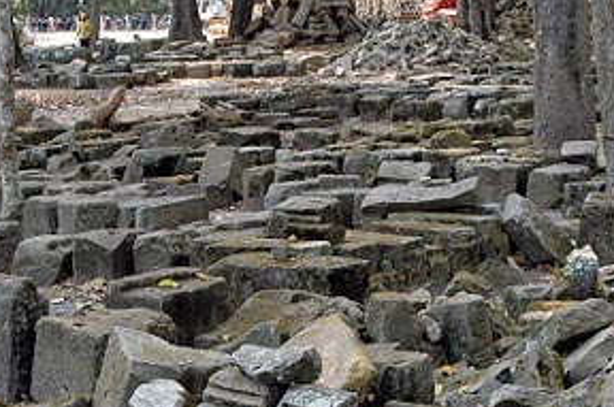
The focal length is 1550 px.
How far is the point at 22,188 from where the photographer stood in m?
14.4

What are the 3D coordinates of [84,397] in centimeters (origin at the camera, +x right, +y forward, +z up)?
(-105, 724, -91)

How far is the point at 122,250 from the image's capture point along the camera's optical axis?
10.9 meters

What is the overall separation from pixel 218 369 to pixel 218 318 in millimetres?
2440

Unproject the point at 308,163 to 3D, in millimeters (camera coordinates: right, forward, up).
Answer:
(8, 14597, 378)

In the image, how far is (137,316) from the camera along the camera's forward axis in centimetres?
828

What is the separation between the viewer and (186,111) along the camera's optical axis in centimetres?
2236

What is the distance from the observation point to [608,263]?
10055 mm

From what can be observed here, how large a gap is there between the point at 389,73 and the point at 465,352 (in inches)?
831

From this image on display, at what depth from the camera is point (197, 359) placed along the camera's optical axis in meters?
6.98

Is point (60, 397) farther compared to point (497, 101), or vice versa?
point (497, 101)

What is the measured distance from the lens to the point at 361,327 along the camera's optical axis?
8313 mm

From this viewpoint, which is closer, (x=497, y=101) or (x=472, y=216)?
(x=472, y=216)

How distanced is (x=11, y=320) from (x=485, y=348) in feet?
8.25

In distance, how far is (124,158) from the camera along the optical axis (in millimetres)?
16483

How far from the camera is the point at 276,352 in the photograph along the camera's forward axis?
6.21 meters

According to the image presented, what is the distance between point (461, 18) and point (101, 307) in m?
25.1

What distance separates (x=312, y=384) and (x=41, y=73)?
79.7ft

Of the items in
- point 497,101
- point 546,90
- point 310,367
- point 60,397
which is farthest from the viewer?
point 497,101

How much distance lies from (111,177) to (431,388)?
8.72 metres

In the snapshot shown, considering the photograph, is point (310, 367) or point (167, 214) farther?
point (167, 214)

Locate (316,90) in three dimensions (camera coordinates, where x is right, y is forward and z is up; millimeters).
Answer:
(140, 23669, 1708)

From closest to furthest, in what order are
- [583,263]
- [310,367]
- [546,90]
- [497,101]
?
[310,367] < [583,263] < [546,90] < [497,101]
